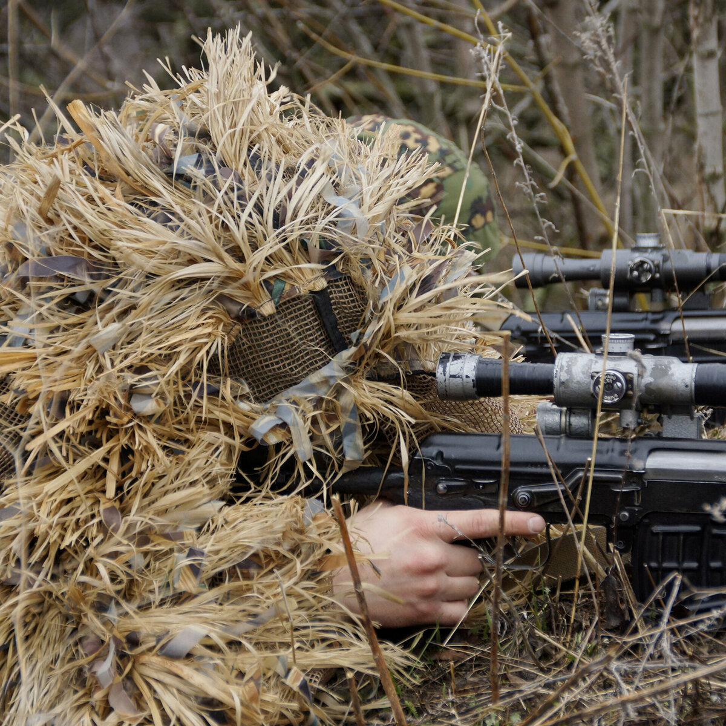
Estimate how far from the lens the camouflage hat is.
a) 47 inches
b) 14 inches
c) 26 inches
d) 85 inches
Answer: a)
